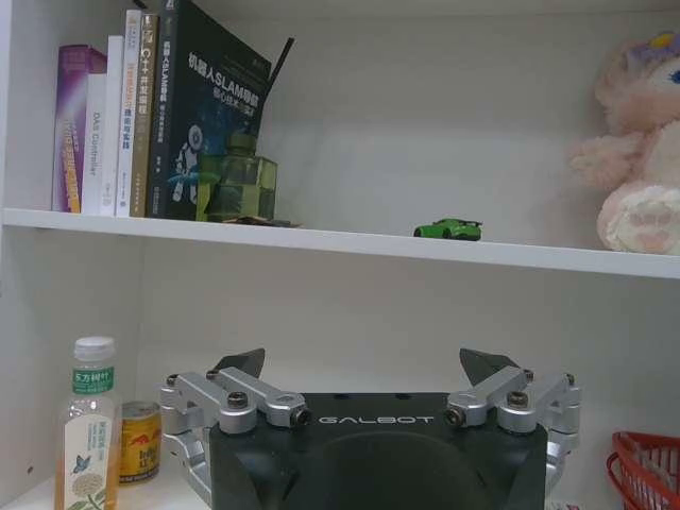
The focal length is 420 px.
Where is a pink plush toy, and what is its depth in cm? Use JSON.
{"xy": [638, 160], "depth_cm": 45.1}
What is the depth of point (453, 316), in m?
0.592
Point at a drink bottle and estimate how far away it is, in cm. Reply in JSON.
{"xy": [87, 425], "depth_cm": 45.0}
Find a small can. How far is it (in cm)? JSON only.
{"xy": [138, 442], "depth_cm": 52.8}
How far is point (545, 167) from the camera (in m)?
0.560
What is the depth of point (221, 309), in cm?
66.0
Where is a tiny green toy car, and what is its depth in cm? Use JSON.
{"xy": [447, 228], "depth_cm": 41.9}
